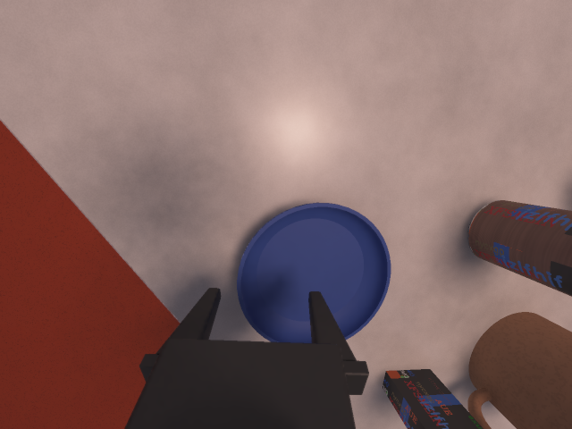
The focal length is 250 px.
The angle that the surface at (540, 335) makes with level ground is 90°.
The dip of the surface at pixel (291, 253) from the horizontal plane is 0°.
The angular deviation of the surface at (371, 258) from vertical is 53°.
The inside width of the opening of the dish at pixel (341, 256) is 11 centimetres.
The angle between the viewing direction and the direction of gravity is 15°.
